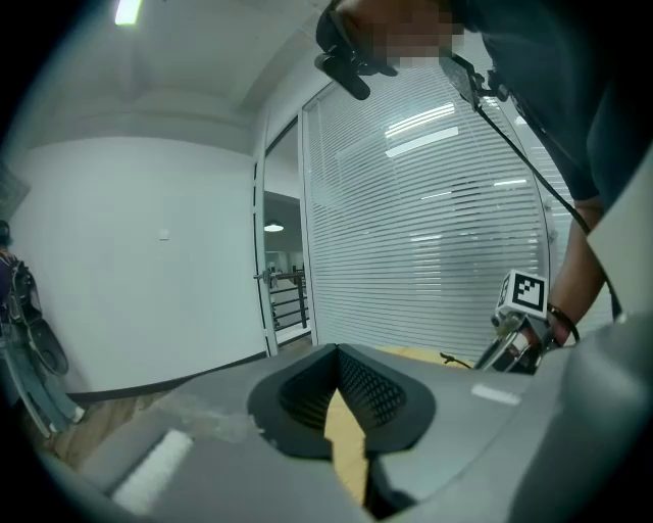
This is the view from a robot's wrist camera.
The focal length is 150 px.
depth difference (the spot at (244, 232) farther than the spot at (370, 172)): 3ft
sensor-to-spot at (253, 285) distance: 5ft
the spot at (289, 195) observed depth: 7ft
depth of the spot at (282, 176): 7ft
the spot at (188, 277) camera depth: 4ft
